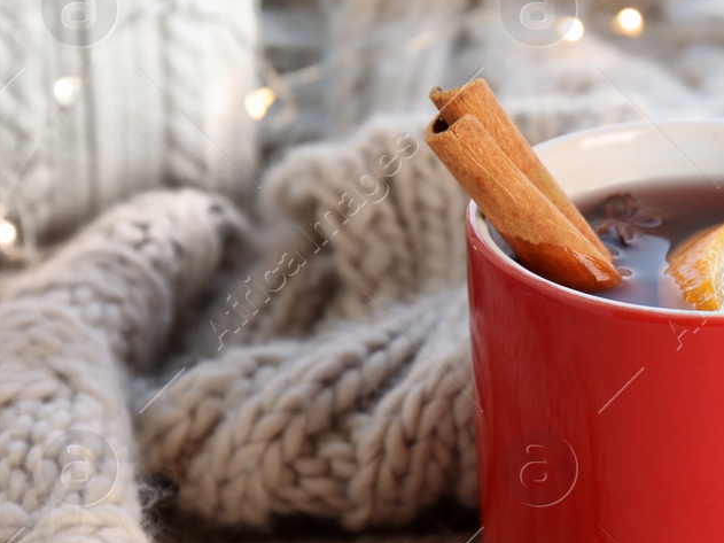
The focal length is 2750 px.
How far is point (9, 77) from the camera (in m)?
0.592
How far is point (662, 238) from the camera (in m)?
0.497
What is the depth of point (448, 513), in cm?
55.8
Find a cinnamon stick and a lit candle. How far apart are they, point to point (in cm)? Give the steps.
Cinnamon stick: pixel (516, 189), depth: about 46.0 cm
Lit candle: pixel (76, 44), depth: about 59.2 cm
Gap in the image plane: about 11.2 cm
Depth gap = 59.2 - 46.0 = 13.2 cm
Total distance = sqrt(gap in the image plane^2 + depth gap^2) = sqrt(11.2^2 + 13.2^2) = 17.3 cm
